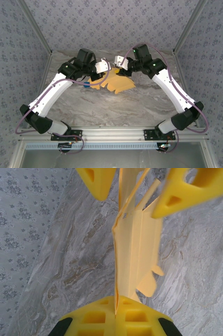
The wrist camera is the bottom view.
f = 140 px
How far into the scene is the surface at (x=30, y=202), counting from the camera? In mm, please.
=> Roughly 507 millimetres
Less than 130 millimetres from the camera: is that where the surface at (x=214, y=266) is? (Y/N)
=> N
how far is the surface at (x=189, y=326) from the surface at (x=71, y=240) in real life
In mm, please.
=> Roughly 441 millimetres
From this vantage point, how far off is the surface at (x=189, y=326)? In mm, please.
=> Roughly 310 millimetres
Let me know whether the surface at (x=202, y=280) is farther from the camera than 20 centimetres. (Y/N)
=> Y
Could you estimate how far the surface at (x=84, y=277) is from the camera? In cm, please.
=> Roughly 44.4 centimetres
